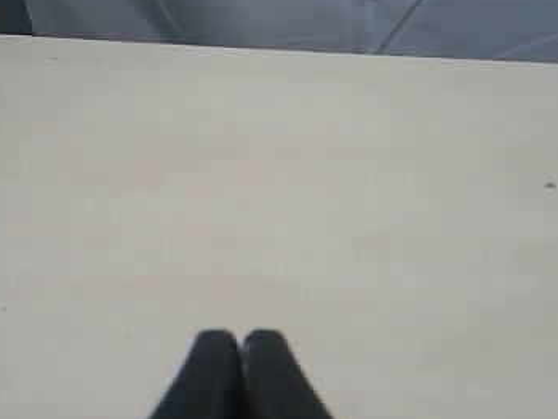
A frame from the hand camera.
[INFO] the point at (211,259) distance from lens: 43 centimeters
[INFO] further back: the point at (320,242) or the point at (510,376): the point at (320,242)
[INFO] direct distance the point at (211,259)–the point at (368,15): 47 centimeters
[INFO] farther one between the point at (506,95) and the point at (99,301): the point at (506,95)
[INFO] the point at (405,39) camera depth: 83 centimeters
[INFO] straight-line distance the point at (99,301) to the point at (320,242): 13 centimeters
